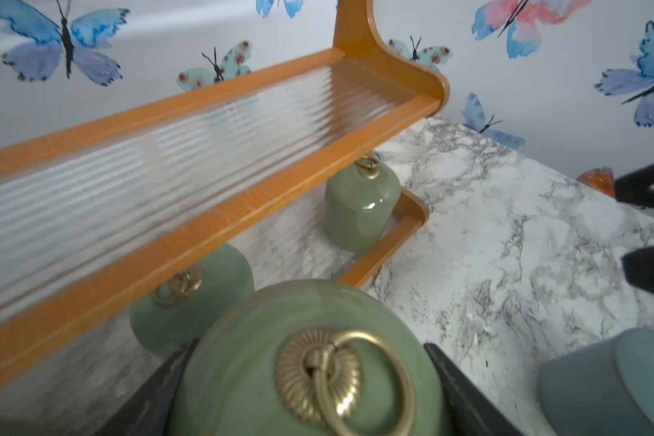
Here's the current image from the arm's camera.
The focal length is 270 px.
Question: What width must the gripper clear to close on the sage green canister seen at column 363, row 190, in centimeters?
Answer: 7.0 centimeters.

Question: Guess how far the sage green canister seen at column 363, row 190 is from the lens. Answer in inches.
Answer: 10.2 inches.

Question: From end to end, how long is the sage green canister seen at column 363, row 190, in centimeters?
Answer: 9.8 centimeters.

